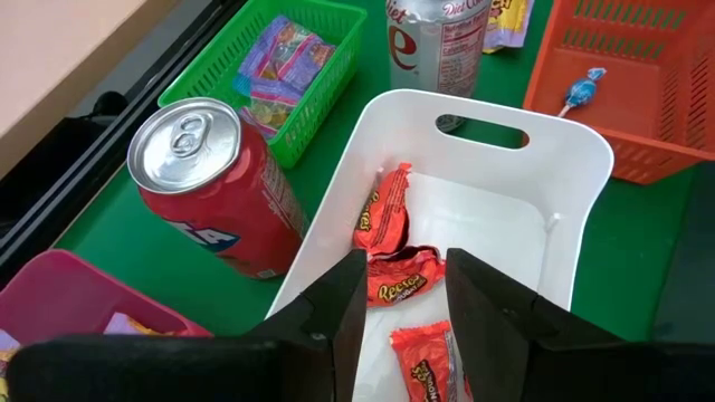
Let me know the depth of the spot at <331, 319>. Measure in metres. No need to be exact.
Depth: 0.06 metres.

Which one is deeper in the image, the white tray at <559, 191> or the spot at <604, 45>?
Farther: the spot at <604, 45>

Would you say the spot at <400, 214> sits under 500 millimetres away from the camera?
Yes

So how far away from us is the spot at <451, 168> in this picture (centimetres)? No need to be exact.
Close to 26 centimetres.

